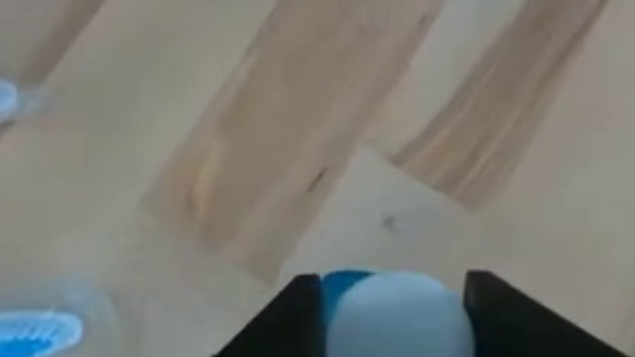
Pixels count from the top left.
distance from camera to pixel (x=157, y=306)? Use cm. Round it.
18 cm.
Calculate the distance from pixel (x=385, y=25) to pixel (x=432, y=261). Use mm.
73 mm.
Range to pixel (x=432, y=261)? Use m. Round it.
0.19 m.
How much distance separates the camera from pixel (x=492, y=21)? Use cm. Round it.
21 cm.
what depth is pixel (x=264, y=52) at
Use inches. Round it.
8 in.
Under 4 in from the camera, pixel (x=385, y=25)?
No.
